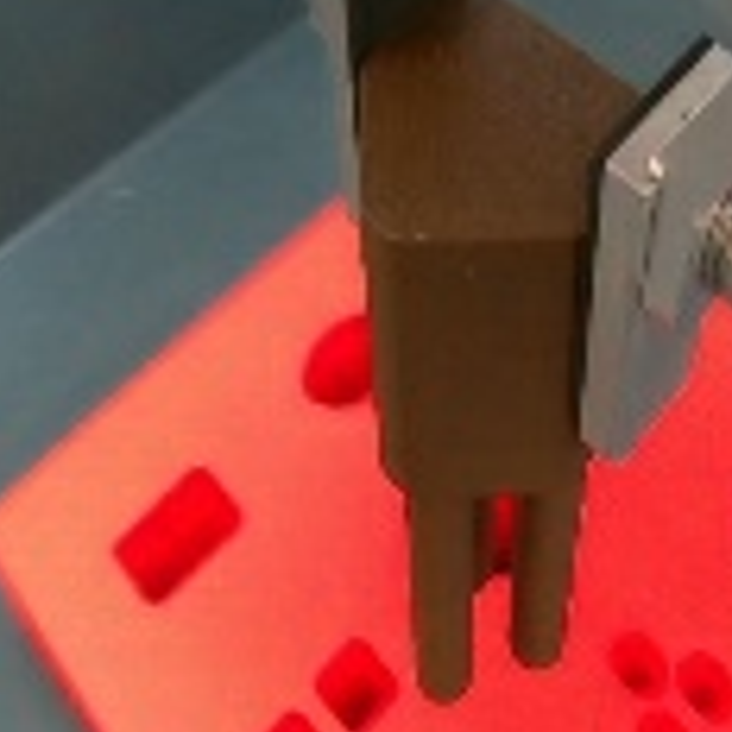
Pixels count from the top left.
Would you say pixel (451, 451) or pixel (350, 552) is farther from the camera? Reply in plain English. Of the two, pixel (451, 451) and pixel (350, 552), the farther is pixel (350, 552).
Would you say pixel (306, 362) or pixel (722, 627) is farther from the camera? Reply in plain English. Of the two, pixel (306, 362) and pixel (722, 627), the farther is pixel (306, 362).
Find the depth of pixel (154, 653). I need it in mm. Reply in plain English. In this image, the depth of pixel (154, 653) is roughly 293 millimeters.
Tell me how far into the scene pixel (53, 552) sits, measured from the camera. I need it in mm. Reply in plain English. From the lens, pixel (53, 552) is about 313 millimeters away.
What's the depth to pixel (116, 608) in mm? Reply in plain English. The scene depth at pixel (116, 608) is 301 millimeters.
